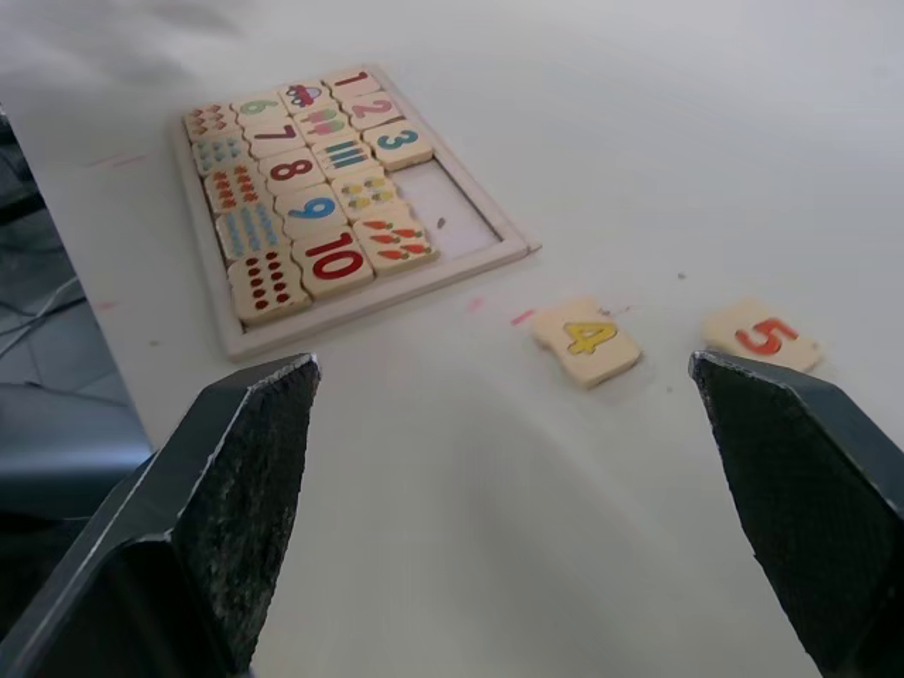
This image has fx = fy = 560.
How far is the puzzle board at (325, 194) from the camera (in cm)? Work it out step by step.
Physical size: about 13.1 cm
Edges: (198, 239), (449, 152)
Size in the image = sqrt((449 - 198)^2 + (239 - 152)^2) = 266 px
Depth = focal length * physical size / size in the image = 560 * 13.1 / 266 = 27.6 cm
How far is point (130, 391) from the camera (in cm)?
20.3
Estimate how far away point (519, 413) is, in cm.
19.1
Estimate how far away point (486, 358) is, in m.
0.207
